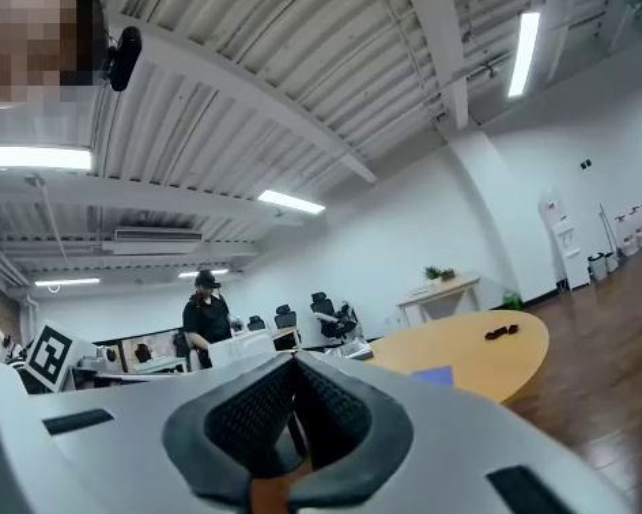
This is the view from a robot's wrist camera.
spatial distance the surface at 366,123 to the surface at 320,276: 2.88 m
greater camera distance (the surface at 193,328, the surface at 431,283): the surface at 431,283
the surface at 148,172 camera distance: 1.76 m
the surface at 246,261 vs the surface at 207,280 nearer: the surface at 207,280
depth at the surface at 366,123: 2.42 m
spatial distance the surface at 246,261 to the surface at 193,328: 3.93 m
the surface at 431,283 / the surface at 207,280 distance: 2.97 m
